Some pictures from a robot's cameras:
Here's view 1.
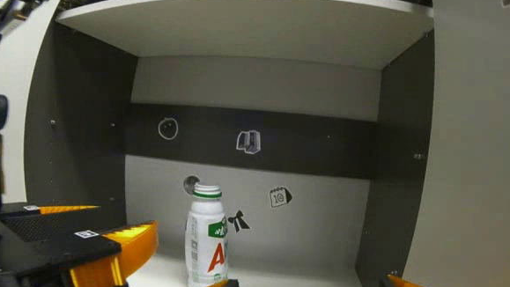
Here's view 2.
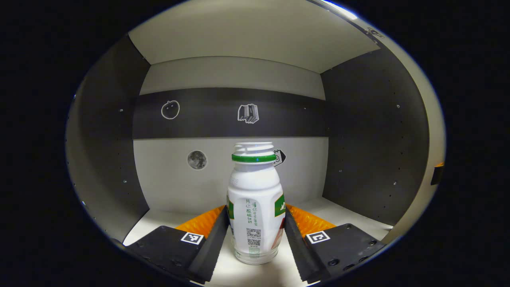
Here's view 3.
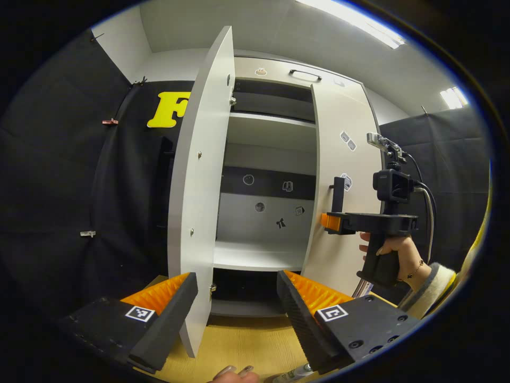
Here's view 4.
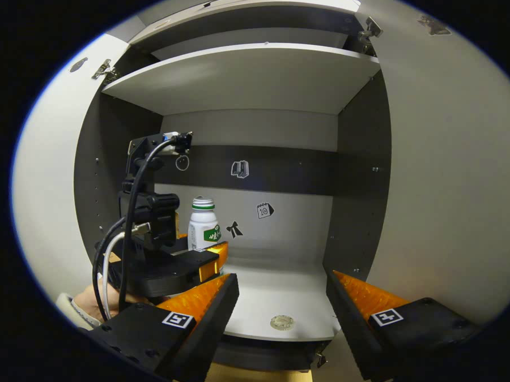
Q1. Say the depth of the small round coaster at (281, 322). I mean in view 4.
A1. 21.2 centimetres

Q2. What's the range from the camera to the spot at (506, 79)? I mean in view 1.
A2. 10.9 centimetres

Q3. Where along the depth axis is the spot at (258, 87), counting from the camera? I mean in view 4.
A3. 28.6 centimetres

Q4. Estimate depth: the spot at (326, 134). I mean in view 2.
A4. 29.9 centimetres

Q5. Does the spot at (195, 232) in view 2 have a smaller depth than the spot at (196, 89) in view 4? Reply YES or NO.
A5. YES

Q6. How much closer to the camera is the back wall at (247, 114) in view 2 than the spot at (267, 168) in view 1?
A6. 23.8 centimetres

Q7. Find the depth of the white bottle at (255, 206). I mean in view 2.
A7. 9.0 centimetres

